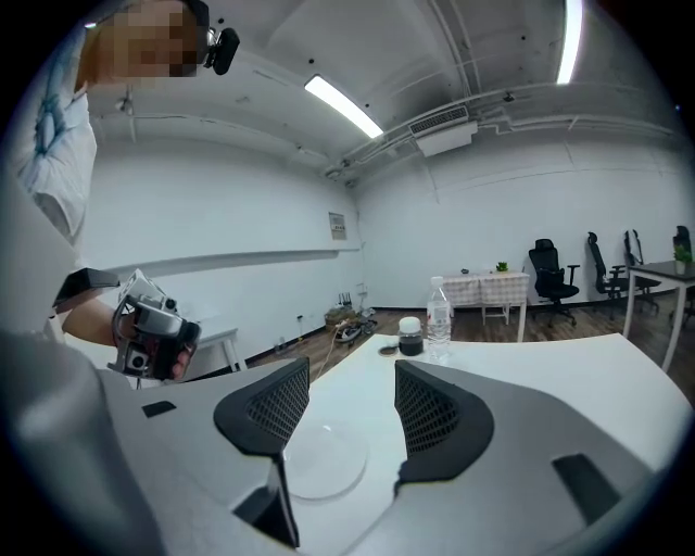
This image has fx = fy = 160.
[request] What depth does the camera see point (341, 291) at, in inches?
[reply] 124.8 in
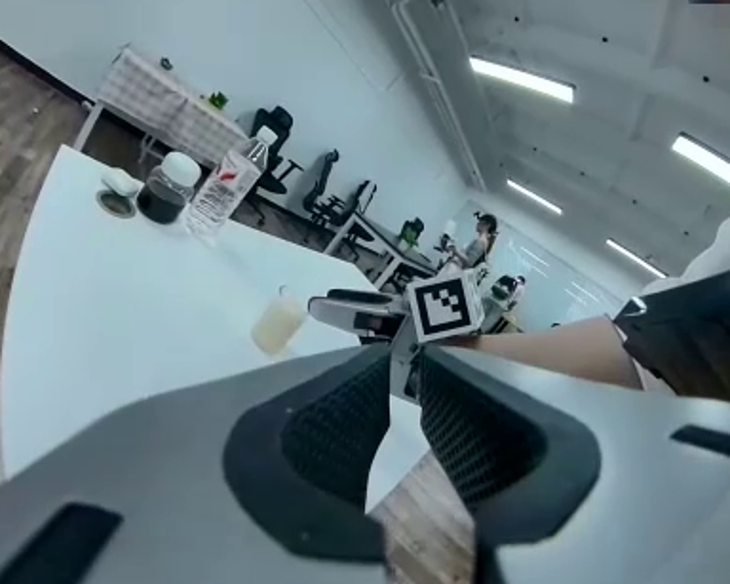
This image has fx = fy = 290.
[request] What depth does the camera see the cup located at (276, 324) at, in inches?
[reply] 15.4 in
